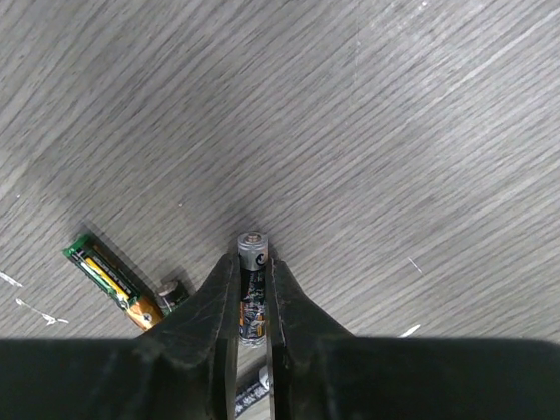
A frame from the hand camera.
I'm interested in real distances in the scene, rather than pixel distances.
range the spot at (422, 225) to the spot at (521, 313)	53mm
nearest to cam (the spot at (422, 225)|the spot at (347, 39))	the spot at (347, 39)
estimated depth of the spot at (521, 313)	157mm
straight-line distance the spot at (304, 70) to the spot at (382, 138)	31mm
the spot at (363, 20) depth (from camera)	122mm
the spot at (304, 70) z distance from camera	128mm
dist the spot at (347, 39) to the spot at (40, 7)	88mm
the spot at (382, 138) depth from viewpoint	135mm
